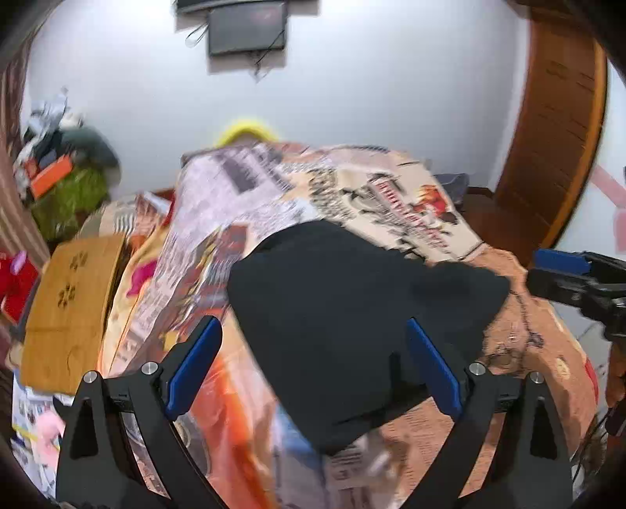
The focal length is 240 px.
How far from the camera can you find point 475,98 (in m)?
1.201

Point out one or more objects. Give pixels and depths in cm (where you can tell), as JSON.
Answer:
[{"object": "black garment", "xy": [344, 313]}, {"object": "wooden door", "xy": [555, 137]}, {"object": "printed bedspread", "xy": [391, 195], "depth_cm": 59.5}]

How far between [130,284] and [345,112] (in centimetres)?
135.1

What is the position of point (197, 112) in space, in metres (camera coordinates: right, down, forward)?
(-0.647, -0.774, 1.050)

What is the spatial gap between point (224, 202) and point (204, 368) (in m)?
0.447

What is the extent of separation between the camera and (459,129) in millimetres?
1387

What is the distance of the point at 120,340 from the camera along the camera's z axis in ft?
0.862

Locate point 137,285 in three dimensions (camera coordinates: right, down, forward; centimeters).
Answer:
(-36.0, 6.8, 38.8)

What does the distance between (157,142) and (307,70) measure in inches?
37.49

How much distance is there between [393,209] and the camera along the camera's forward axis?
56.9 centimetres

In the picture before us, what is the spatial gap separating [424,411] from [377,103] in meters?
1.503

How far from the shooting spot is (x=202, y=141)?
1177 mm

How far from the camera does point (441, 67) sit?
3.422 feet

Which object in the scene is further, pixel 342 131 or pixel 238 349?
pixel 342 131

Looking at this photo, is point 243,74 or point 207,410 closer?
point 207,410

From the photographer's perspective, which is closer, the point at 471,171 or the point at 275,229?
the point at 275,229

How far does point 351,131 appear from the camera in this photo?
132.5 cm

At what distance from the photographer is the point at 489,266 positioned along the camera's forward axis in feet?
1.303
